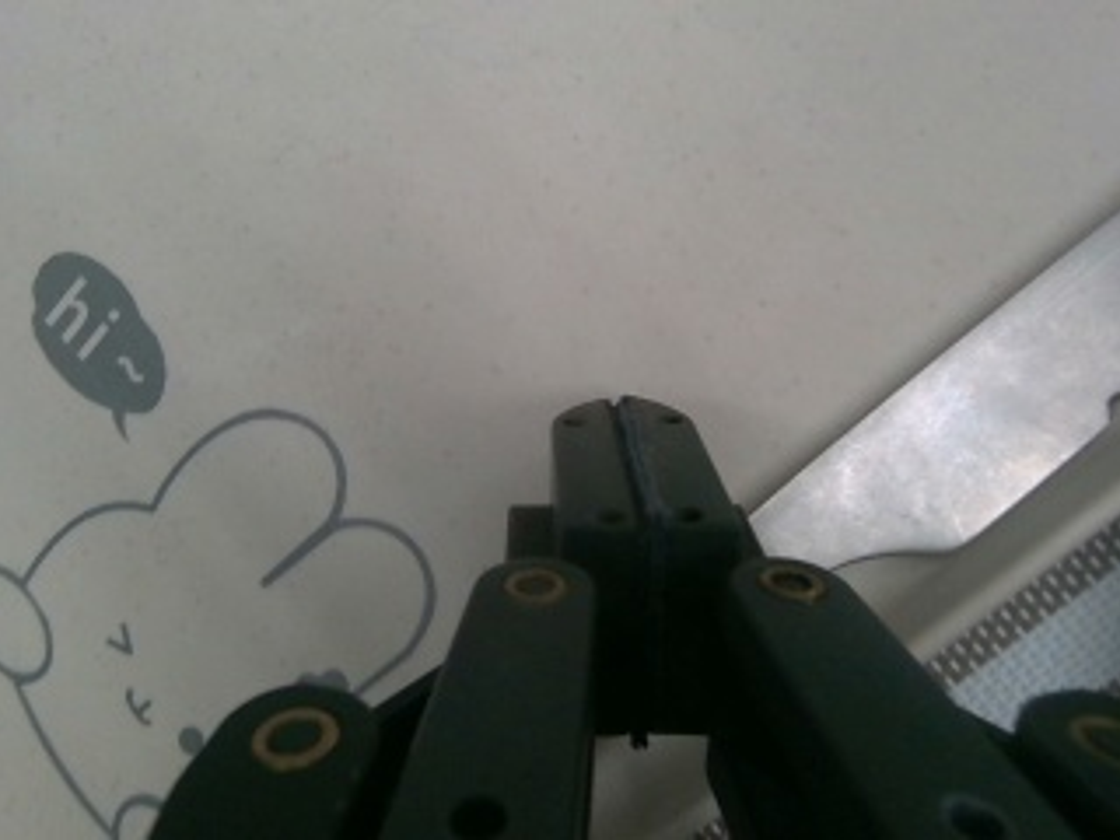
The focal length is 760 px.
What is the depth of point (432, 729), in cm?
5.4
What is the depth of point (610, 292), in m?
0.113
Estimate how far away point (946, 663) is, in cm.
10.6
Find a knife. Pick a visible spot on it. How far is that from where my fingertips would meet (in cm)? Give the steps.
Where the fingertips would meet: pixel (604, 463), depth: about 11.2 cm
Knife: pixel (1002, 411), depth: about 10.2 cm
Forward = object depth - fingertip depth = 10.2 - 11.2 = -1.0 cm
Right of the fingertips: about 5.3 cm
Down from the fingertips: about -0.8 cm
Straight-line distance = sqrt(forward^2 + right^2 + down^2) = sqrt((-1.0)^2 + 5.3^2 + (-0.8)^2) = 5.5 cm
